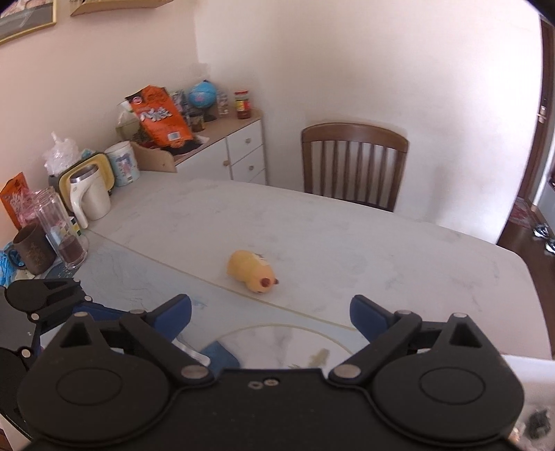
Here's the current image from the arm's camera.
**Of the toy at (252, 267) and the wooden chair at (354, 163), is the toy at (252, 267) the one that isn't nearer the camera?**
no

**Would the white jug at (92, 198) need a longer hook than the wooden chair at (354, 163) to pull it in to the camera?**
no

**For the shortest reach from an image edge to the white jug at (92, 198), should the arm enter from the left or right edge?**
left

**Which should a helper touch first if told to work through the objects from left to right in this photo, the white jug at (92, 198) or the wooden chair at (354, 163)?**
the white jug

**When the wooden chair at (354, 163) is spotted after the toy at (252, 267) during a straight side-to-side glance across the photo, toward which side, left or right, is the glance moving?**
right

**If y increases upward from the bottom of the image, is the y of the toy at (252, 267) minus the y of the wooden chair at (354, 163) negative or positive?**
negative

